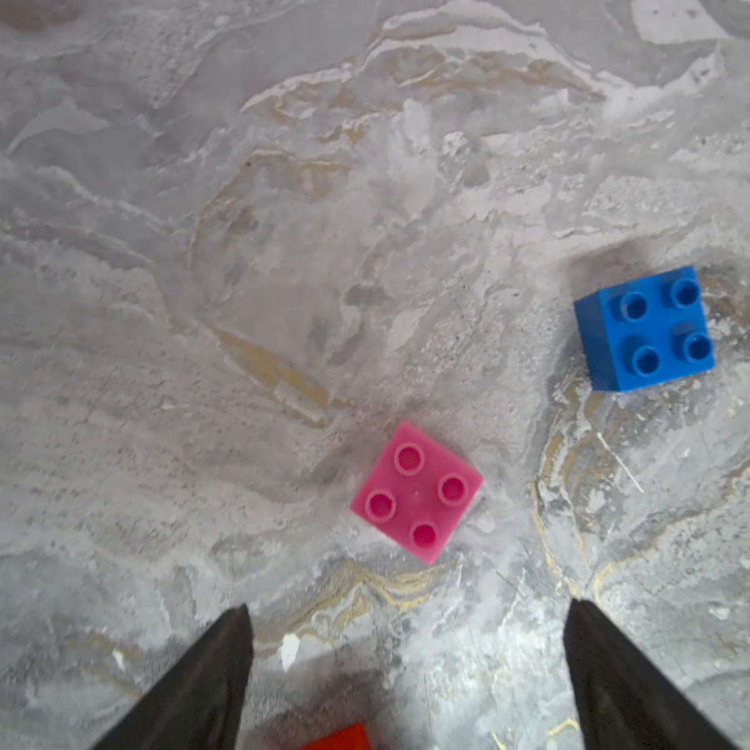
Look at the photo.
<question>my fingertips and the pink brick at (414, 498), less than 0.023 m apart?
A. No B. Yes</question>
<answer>A.</answer>
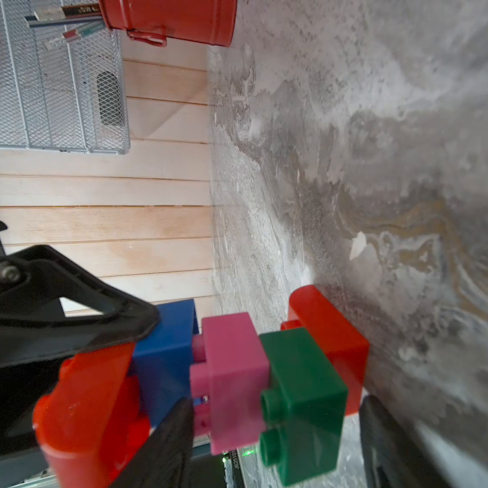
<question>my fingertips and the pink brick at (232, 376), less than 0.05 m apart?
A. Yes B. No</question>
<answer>A.</answer>
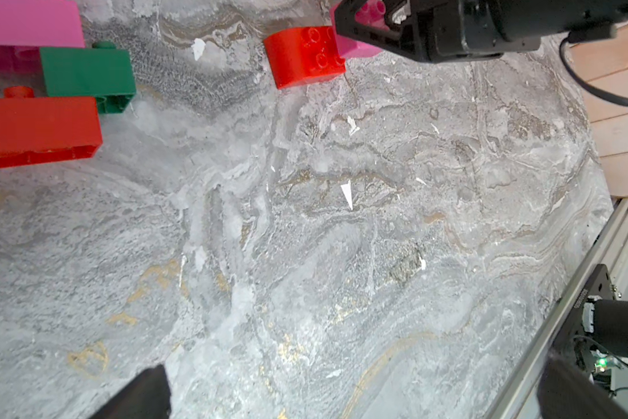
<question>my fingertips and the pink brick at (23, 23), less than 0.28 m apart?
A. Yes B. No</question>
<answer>A.</answer>
